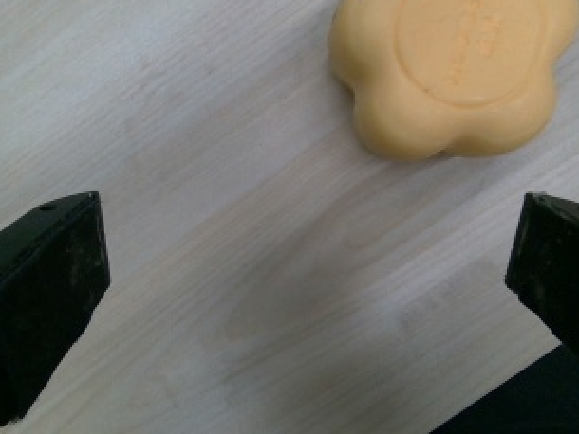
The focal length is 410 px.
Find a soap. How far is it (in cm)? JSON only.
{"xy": [454, 69], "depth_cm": 10.4}
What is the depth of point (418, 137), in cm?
10.8
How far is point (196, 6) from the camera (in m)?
0.140
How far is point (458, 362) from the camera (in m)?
0.145
